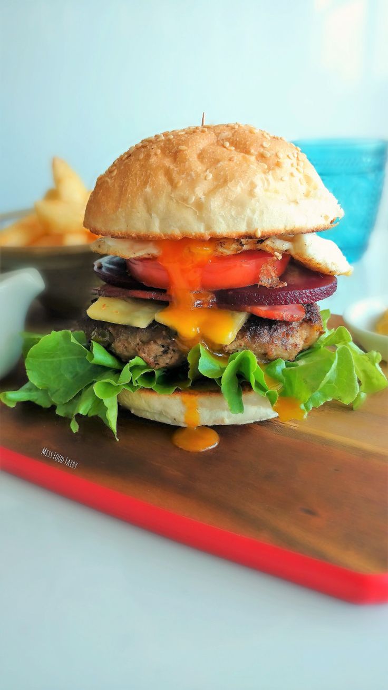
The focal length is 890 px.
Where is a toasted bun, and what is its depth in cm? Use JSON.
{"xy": [210, 188], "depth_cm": 36.5}
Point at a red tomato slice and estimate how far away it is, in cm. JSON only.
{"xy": [212, 270], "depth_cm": 38.2}
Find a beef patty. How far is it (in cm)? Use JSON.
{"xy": [246, 339], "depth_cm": 38.7}
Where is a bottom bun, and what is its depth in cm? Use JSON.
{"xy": [204, 406], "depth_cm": 38.9}
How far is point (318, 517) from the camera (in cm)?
34.5
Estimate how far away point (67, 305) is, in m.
0.515
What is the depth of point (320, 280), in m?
0.400
